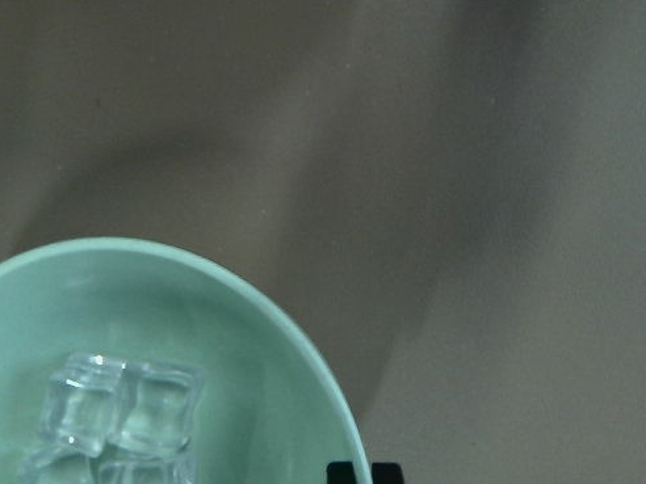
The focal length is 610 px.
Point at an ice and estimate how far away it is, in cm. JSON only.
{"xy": [159, 392], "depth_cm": 18.5}
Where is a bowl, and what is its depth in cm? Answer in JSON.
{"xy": [273, 419], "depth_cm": 19.0}
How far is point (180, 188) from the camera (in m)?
0.205
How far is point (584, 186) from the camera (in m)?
0.196
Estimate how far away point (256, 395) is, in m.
0.191
